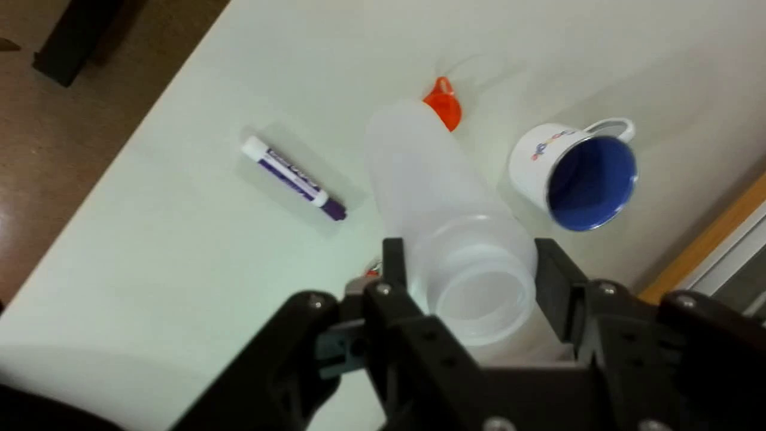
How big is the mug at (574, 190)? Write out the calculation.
True size ≈ 10.3 cm
Edges: (569, 126), (578, 230)
Apparent size = √((578 − 569)² + (230 − 126)²) = 104 px
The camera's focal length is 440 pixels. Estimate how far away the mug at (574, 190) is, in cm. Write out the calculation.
Depth = focal length × true size / apparent size = 440 × 10.3 / 104 = 43.6 cm
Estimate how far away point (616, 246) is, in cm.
56.6
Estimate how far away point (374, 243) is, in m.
0.485
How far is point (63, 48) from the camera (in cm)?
94.7
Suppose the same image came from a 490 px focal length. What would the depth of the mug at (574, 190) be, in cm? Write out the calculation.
Depth = focal length × true size / apparent size = 490 × 10.3 / 104 = 48.5 cm
